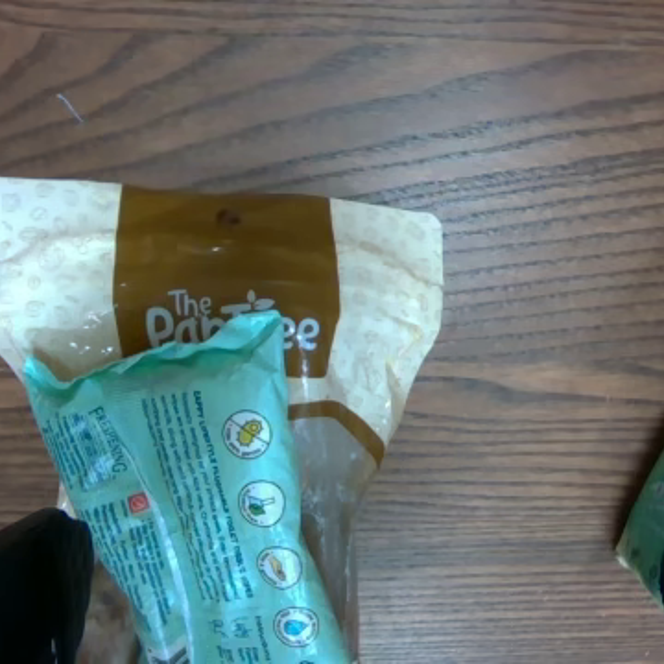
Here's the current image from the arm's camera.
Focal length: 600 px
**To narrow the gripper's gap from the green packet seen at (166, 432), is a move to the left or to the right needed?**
left

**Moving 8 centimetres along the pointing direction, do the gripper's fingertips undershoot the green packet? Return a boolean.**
false

